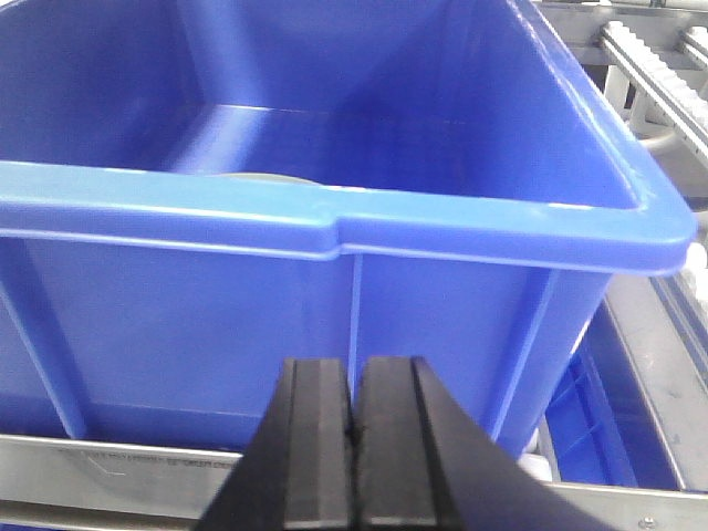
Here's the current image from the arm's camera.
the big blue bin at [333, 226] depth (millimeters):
166
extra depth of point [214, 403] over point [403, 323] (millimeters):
47
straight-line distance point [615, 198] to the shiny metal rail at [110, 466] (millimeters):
276
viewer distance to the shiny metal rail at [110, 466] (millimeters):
291
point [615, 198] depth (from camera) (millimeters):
198
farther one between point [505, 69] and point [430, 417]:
point [505, 69]
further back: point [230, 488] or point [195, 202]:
point [195, 202]
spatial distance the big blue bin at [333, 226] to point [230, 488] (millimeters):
101
